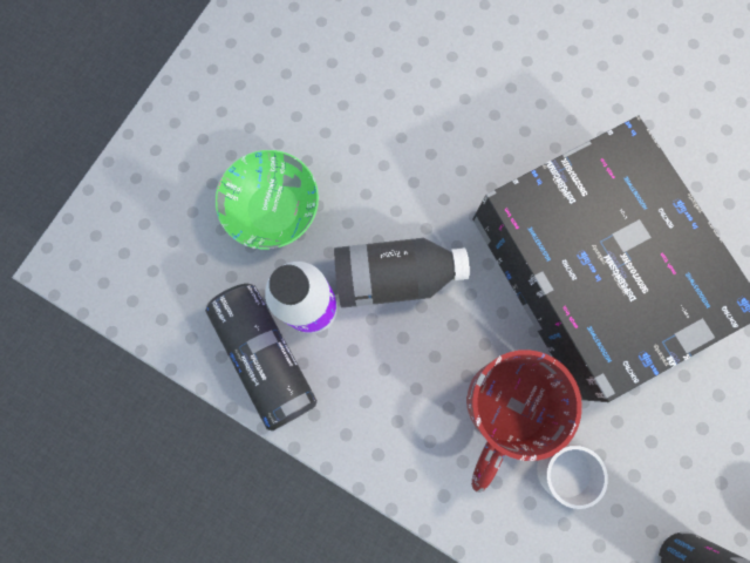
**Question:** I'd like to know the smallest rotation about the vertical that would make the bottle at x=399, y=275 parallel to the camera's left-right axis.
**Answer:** 6°

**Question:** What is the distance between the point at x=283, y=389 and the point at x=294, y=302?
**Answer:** 0.111 meters

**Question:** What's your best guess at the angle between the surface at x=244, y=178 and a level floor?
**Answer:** 49°

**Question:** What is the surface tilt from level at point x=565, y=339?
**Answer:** 89°

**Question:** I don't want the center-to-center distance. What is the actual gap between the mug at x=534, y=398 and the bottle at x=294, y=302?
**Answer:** 0.143 meters

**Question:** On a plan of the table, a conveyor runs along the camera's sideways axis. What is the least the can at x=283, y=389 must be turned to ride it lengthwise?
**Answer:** 60°

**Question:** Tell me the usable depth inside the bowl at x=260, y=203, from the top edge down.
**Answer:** 0.031 meters

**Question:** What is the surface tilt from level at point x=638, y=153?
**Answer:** 0°

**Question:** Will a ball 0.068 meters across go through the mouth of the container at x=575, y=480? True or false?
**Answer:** false

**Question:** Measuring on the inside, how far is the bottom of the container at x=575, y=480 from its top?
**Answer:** 0.032 meters

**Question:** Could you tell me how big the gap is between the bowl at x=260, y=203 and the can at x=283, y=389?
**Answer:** 0.035 meters

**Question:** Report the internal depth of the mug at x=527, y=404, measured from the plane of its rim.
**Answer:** 0.069 meters

